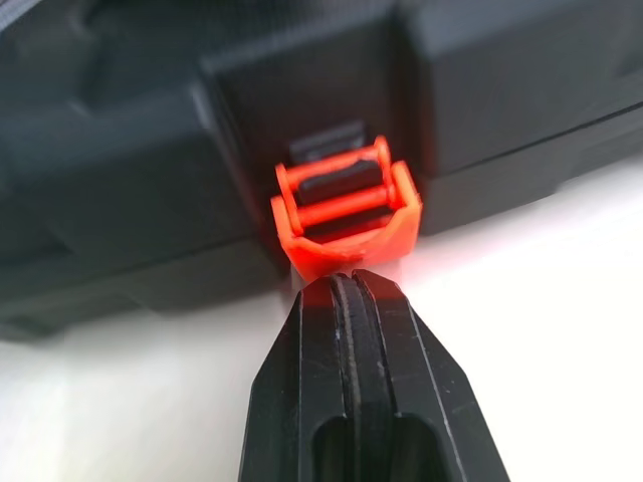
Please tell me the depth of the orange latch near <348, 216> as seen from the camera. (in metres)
roughly 0.082m
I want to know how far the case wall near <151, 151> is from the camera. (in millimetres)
roughly 67mm
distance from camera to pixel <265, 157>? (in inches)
roughly 3.3in
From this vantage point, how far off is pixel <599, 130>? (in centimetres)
roughly 8.3cm
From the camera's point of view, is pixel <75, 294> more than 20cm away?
no
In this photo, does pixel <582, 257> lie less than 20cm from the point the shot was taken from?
yes
